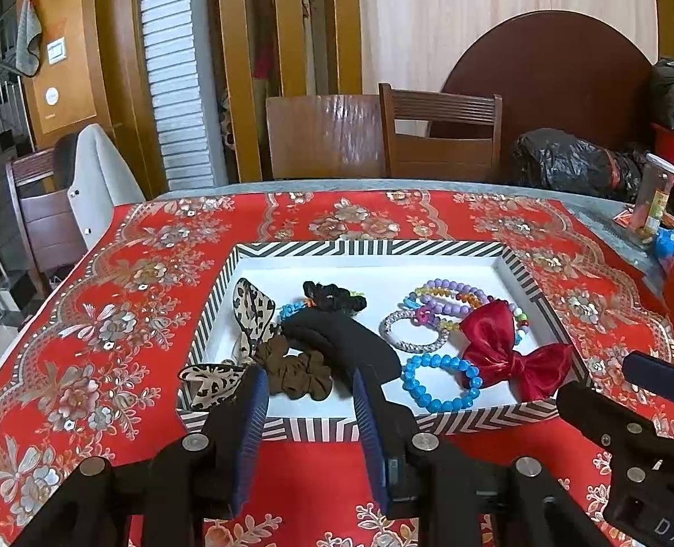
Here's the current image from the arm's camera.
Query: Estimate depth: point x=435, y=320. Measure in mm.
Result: 323
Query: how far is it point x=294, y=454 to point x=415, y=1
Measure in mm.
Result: 1272
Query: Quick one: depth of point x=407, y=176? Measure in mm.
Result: 981
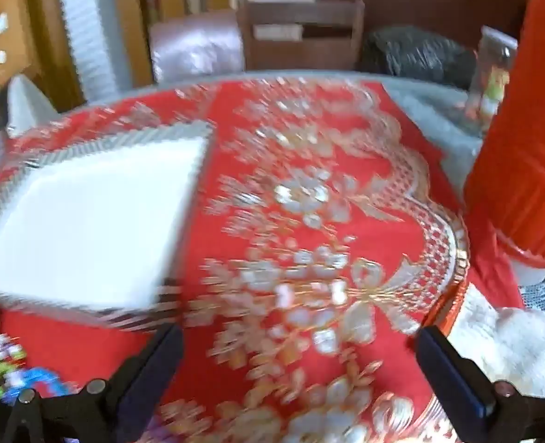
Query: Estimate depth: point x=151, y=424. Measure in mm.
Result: 122
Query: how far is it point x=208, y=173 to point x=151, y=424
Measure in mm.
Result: 232
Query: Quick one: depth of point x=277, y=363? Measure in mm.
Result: 149
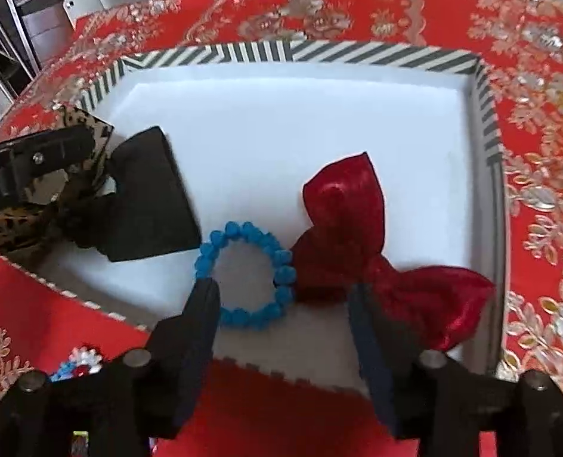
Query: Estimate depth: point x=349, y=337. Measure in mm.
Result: 169
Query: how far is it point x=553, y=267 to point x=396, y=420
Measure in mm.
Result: 159
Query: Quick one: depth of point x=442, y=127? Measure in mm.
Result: 226
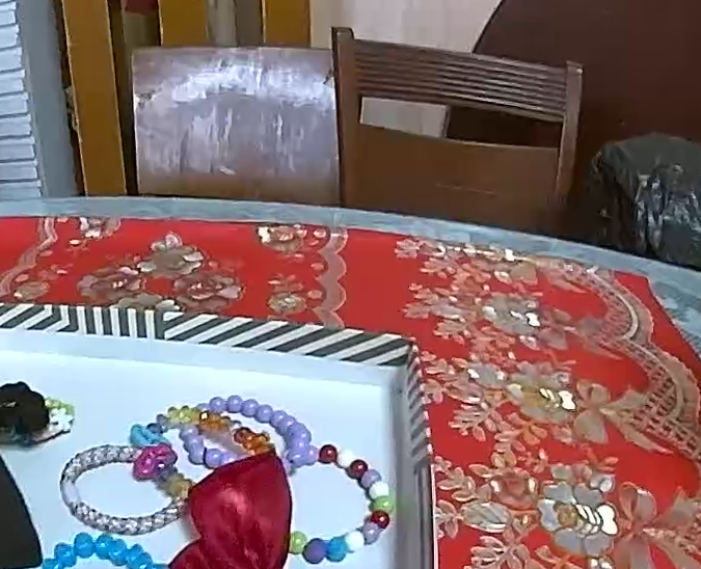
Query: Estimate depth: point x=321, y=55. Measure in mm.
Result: 962
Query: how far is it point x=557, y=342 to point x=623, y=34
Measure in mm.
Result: 818
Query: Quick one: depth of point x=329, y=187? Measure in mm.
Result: 1022
